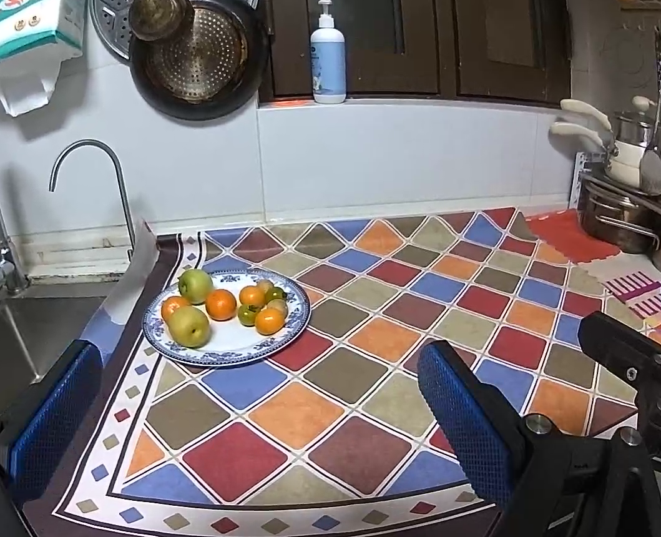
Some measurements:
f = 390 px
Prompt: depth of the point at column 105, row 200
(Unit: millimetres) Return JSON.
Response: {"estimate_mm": 608}

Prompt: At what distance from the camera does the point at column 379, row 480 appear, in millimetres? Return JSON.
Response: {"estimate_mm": 285}

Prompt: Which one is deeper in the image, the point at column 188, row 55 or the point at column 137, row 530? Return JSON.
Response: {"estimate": "point at column 188, row 55"}

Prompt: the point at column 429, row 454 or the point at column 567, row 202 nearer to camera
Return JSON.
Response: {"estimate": "point at column 429, row 454"}

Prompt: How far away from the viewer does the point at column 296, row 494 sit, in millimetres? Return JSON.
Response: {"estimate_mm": 272}

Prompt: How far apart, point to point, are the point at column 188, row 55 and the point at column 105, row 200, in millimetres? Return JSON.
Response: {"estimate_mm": 311}

